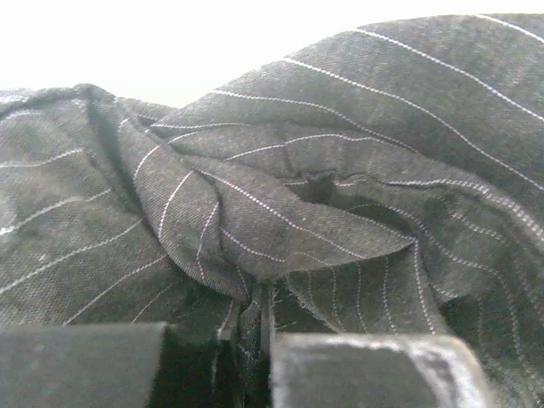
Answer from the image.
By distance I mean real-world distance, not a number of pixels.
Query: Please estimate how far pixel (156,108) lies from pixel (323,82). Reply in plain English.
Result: From pixel (156,108) to pixel (323,82) it is 6.3 centimetres.
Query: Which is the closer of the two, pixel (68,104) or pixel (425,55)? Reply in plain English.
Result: Between pixel (68,104) and pixel (425,55), the one more in the foreground is pixel (425,55).
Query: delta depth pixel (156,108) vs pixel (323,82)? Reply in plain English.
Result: The depth gap between pixel (323,82) and the farther pixel (156,108) is 2.2 centimetres.
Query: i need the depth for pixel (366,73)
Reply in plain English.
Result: The photo places pixel (366,73) at a depth of 9.6 centimetres.
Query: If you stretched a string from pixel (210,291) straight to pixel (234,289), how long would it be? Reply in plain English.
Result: The 3D distance between pixel (210,291) and pixel (234,289) comes to 1.3 centimetres.
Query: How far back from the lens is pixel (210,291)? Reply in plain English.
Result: From where the picture was taken, pixel (210,291) is about 11.0 centimetres away.
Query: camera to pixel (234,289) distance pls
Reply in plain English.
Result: By my estimate, pixel (234,289) is 10.2 centimetres from the camera.
